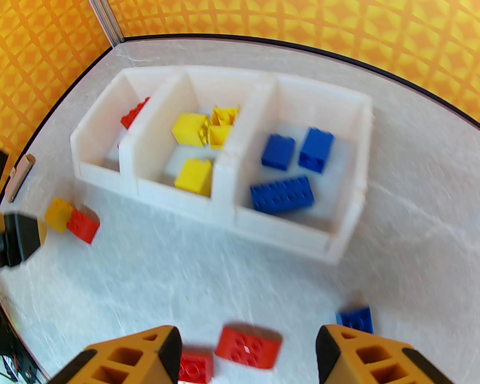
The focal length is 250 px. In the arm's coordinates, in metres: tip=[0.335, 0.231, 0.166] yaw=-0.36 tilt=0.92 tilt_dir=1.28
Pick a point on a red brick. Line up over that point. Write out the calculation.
Red brick: at (247, 346)
Where the gripper would land: (259, 322)
Gap right in the picture ≈ -0.011 m
Gap up in the picture ≈ -0.024 m
Picture right, in the arm's axes = (cos(yaw), sin(yaw)) = (cos(-0.36), sin(-0.36)) = (0.936, -0.352)
Picture up, in the arm's axes = (-sin(yaw), cos(yaw)) = (0.352, 0.936)
Move = gap right × picture right + gap up × picture up = -0.011 × (0.936, -0.352) + (-0.024) × (0.352, 0.936) = (-0.019, -0.019) m
New position = tip + move = (0.335, 0.231) + (-0.019, -0.019) = (0.316, 0.212) m
Distance to move = √((-0.019)² + (-0.019)²) = 0.027 m
Already lined up (within 0.02 m)? 0.027 ≥ 0.02, so no
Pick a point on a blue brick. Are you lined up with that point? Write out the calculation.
Blue brick: at (354, 319)
Where the gripper would land: (259, 322)
Gap right in the picture ≈ 0.092 m
Gap up in the picture ≈ -0.005 m
Picture right, in the arm's axes = (cos(yaw), sin(yaw)) = (cos(-0.36), sin(-0.36)) = (0.936, -0.352)
Picture up, in the arm's axes = (-sin(yaw), cos(yaw)) = (0.352, 0.936)
Move = gap right × picture right + gap up × picture up = 0.092 × (0.936, -0.352) + (-0.005) × (0.352, 0.936) = (0.084, -0.037) m
New position = tip + move = (0.335, 0.231) + (0.084, -0.037) = (0.419, 0.194) m
Distance to move = √(0.084² + (-0.037)²) = 0.092 m
Lined up (within 0.02 m)? 0.092 ≥ 0.02, so no
